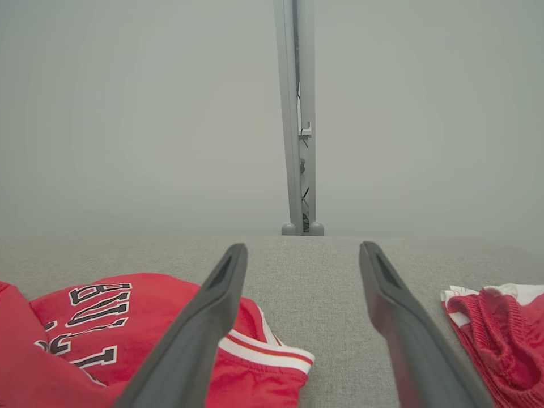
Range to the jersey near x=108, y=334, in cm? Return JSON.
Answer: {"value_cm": 22.4}
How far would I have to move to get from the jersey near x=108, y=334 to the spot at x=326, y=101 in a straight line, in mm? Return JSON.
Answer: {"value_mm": 584}
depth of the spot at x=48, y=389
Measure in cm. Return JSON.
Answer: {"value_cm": 18.3}
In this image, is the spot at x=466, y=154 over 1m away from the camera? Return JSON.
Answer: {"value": false}
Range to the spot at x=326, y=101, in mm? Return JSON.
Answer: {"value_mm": 633}
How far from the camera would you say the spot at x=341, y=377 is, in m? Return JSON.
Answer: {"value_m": 0.217}
